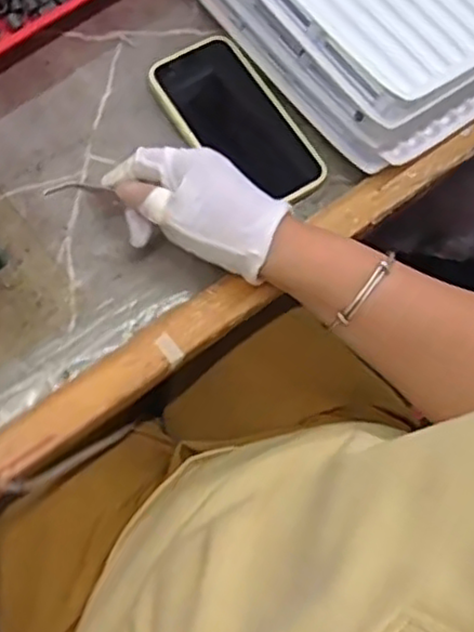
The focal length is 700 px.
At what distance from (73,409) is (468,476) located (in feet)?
0.804

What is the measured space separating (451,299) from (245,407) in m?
0.195

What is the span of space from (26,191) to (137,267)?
0.102 m

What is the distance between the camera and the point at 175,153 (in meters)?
0.436

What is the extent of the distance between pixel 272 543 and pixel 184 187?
0.686 ft

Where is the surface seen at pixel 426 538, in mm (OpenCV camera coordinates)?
(64, 75, 266)

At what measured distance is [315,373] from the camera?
0.559 m

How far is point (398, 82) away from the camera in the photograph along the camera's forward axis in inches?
17.62

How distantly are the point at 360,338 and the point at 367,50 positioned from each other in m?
0.188

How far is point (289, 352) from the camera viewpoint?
558 mm

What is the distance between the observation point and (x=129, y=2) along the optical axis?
551 millimetres

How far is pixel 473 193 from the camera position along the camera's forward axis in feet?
3.177

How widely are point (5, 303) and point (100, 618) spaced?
0.202 m

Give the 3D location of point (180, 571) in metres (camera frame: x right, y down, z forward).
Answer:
(-0.031, 0.128, 0.382)

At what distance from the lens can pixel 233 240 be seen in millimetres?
423

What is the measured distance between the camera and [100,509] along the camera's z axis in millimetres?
527

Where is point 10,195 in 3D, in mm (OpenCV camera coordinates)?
(-168, -90, 496)

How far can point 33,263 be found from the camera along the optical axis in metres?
0.482
